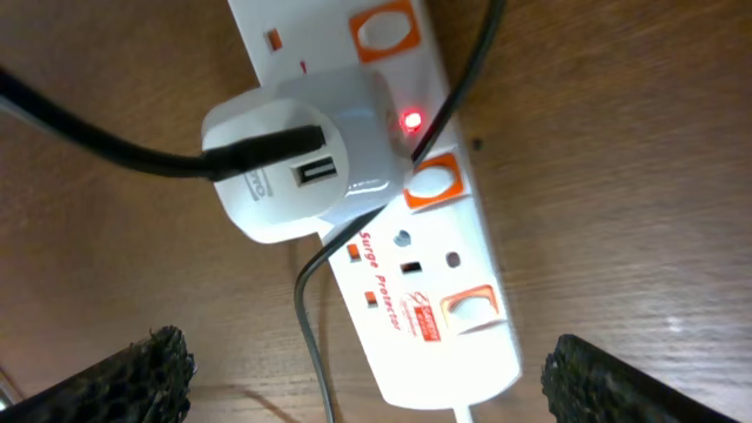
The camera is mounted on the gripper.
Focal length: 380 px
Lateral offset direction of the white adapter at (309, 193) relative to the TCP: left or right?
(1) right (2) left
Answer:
(2)
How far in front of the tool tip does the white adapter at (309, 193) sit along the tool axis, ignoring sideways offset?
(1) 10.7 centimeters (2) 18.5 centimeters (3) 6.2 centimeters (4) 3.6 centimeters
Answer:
(4)
